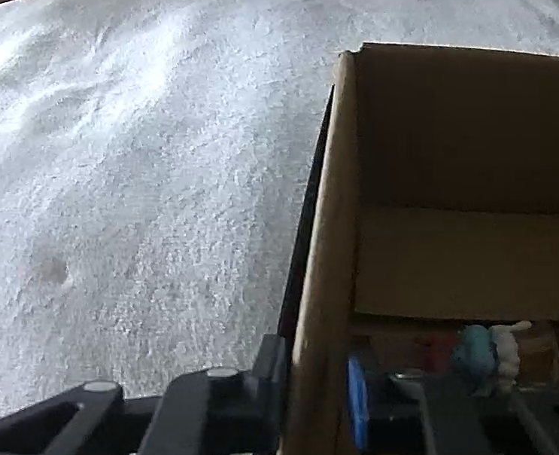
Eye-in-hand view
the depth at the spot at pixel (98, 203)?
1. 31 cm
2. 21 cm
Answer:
1.
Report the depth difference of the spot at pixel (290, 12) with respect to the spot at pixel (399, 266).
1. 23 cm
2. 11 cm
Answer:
1.
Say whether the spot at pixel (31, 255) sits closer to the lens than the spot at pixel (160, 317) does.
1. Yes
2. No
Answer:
2.
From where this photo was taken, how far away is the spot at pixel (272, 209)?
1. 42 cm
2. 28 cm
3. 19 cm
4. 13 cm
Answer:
2.
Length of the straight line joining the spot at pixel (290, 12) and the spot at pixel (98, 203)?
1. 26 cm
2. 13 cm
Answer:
1.
